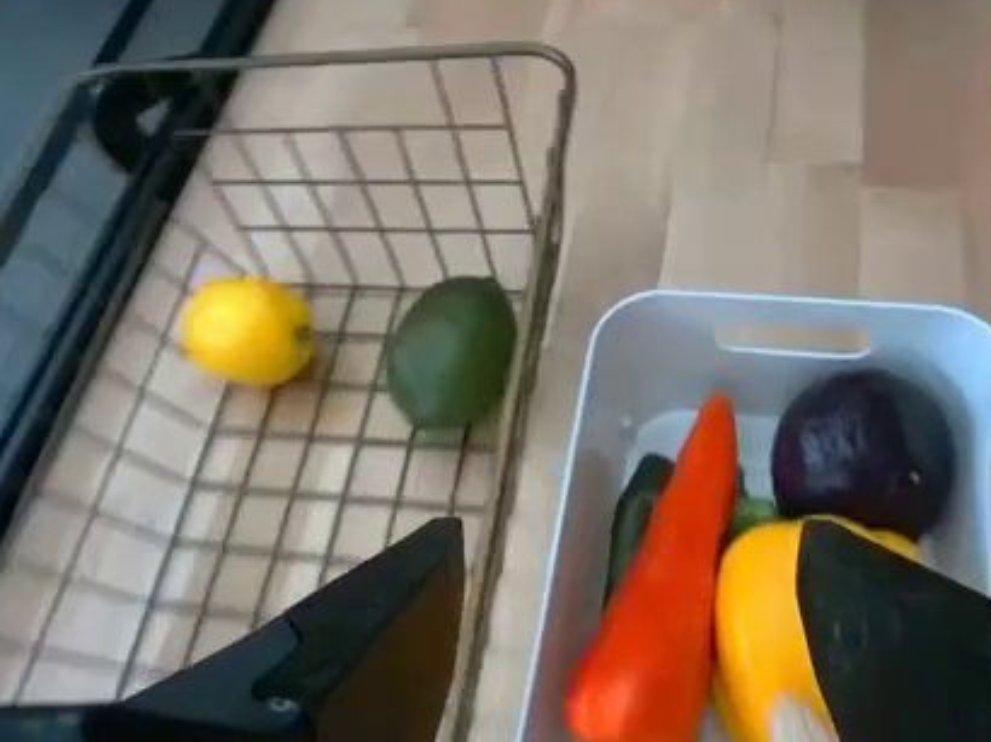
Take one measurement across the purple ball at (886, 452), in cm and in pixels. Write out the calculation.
True size ~ 6.4 cm
Endpoints: (773, 432), (959, 465)
Size in pixels = sqrt((959 - 773)**2 + (465 - 432)**2) = 189 px
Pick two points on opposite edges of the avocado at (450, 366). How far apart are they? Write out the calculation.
True size ~ 6.3 cm
Endpoints: (450, 279), (450, 429)
Size in pixels = 429 - 279 = 150 px
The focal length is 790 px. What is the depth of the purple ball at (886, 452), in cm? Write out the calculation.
Depth = focal length * true size / size in pixels = 790 * 6.4 / 189 = 26.8 cm
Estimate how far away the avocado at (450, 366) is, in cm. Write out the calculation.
Depth = focal length * true size / size in pixels = 790 * 6.3 / 150 = 33.2 cm
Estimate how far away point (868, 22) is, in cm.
43.7
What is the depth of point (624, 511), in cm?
29.8
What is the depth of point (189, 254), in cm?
43.6
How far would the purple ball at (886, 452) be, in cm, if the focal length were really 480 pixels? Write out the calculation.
Depth = focal length * true size / size in pixels = 480 * 6.4 / 189 = 16.3 cm
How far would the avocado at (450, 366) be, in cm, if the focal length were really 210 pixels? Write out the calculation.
Depth = focal length * true size / size in pixels = 210 * 6.3 / 150 = 8.8 cm
